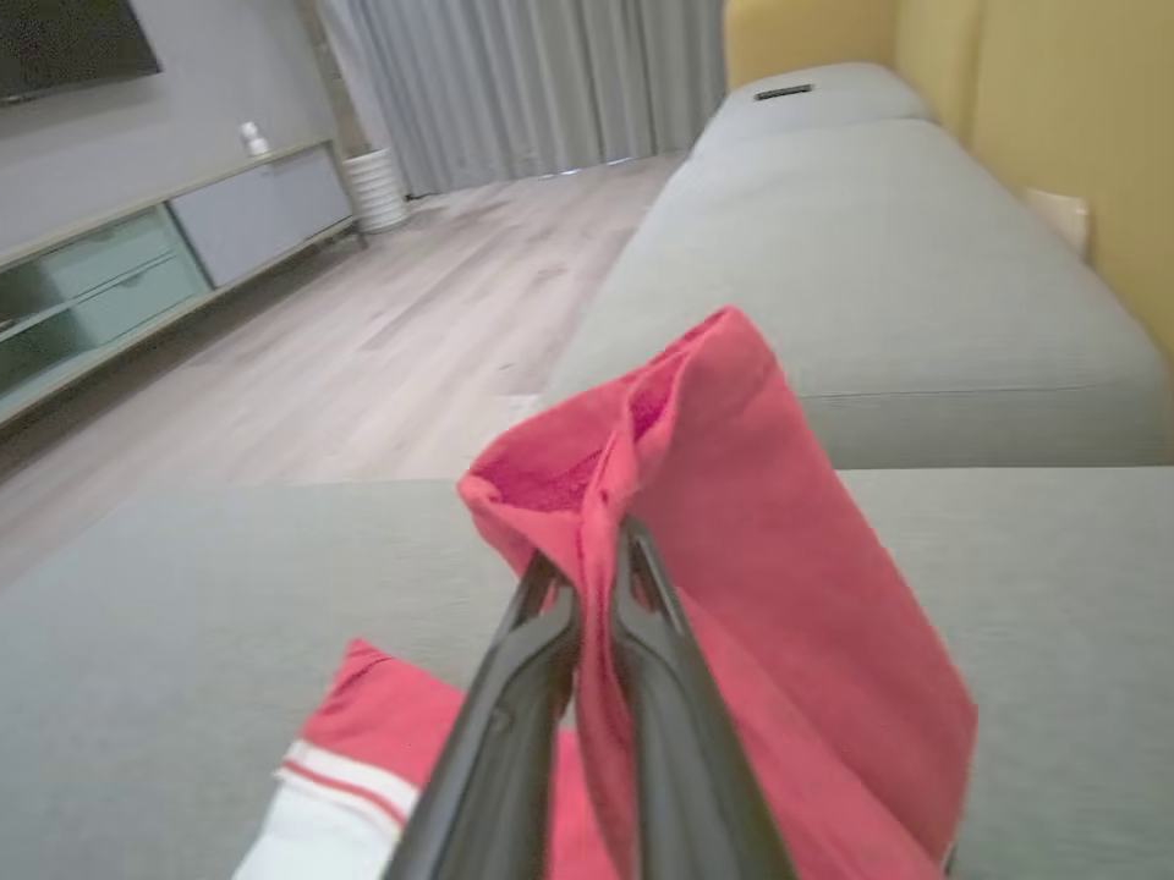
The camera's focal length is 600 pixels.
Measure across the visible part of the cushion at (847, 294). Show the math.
Physical size ~ 51.6 cm
Edge pixels: (596, 298), (1109, 291)
Size in pixels = sqrt((1109 - 596)**2 + (298 - 291)**2) = 513 px
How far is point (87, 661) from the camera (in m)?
0.364
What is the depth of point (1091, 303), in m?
0.512
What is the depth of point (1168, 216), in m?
0.505
